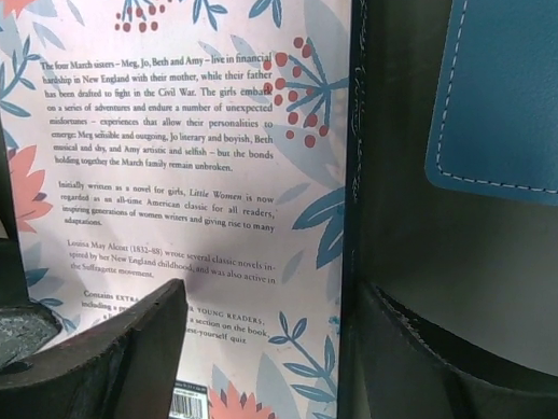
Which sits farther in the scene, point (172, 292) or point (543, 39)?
point (172, 292)

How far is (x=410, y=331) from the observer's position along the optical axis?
94 millimetres

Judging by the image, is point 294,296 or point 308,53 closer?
point 308,53

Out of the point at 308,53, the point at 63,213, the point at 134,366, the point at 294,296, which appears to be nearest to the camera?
the point at 134,366

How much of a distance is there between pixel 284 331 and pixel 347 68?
84mm

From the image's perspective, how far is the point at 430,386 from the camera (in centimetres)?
7.5

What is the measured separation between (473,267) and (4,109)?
0.172m

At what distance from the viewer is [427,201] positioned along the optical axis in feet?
0.431

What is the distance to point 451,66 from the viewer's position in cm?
9.9

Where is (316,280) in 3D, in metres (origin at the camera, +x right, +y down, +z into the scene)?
(0.011, 0.022, 0.130)

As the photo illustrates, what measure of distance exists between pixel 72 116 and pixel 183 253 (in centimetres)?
6.1

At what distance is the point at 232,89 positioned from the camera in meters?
0.125

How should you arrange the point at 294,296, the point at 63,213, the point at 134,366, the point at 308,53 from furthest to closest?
the point at 63,213, the point at 294,296, the point at 308,53, the point at 134,366

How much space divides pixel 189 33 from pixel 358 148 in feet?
0.196

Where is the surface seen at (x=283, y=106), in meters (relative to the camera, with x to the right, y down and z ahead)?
(0.001, -0.029, 0.120)

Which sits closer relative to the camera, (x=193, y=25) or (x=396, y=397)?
(x=396, y=397)

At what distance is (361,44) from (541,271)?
0.275ft

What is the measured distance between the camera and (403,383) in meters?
0.090

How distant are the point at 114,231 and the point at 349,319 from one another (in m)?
0.089

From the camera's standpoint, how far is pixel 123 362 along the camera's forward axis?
0.084 meters

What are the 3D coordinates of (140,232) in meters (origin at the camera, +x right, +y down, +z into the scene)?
(-0.049, 0.008, 0.149)

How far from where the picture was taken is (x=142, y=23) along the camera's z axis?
0.130 metres

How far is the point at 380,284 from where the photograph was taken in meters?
0.145
